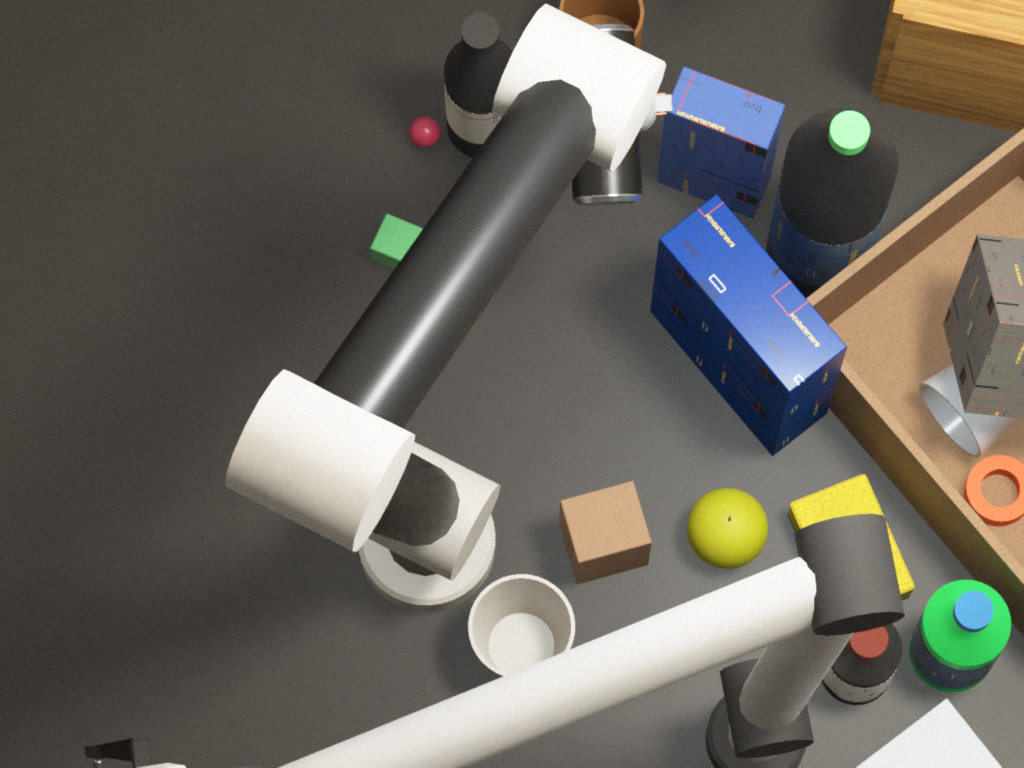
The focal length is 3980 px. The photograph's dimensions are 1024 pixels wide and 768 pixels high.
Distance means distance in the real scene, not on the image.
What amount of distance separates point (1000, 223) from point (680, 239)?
351mm

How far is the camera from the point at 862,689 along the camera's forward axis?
3.146 m

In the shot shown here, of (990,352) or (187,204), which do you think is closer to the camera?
(990,352)

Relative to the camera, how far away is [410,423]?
3.273 meters

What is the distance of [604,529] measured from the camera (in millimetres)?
3165

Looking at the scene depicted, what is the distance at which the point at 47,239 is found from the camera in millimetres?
3314

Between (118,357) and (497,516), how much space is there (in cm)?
34.1

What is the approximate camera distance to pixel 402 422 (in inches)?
100.73

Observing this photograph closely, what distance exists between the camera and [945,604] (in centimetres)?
309.9

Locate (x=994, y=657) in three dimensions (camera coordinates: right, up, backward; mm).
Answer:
(377, -214, -3110)

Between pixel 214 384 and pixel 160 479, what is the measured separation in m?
0.091

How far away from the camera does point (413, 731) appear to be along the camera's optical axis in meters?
2.654

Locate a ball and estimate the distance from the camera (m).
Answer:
(424, 132), 3.312 m

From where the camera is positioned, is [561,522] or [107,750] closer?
[107,750]

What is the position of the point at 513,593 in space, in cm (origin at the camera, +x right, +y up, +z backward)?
(0.1, -16.8, -318.7)

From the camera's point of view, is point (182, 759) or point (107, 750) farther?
point (182, 759)

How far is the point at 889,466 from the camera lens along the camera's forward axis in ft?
10.607

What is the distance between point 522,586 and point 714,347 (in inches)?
9.66
